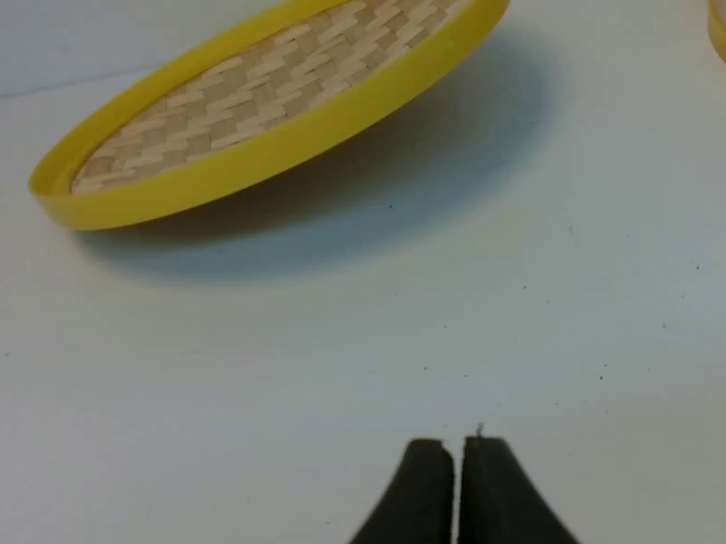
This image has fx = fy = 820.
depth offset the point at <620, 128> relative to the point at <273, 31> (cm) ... -12.2
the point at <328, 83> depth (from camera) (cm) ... 44.2
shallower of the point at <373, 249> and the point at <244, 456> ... point at <244, 456>
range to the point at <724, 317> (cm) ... 29.8
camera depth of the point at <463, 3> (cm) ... 40.0
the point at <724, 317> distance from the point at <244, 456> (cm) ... 18.3
